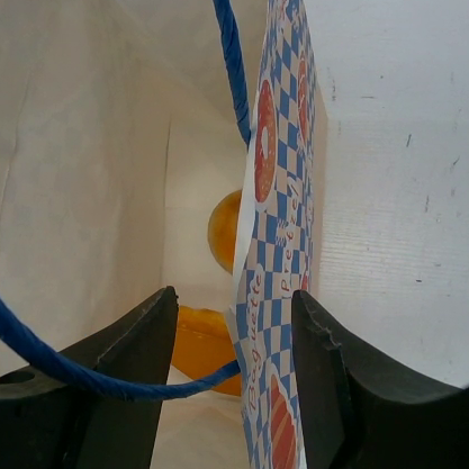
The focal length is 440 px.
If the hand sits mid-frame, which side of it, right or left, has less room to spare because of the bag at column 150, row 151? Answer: left
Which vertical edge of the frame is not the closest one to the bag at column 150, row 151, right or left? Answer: right
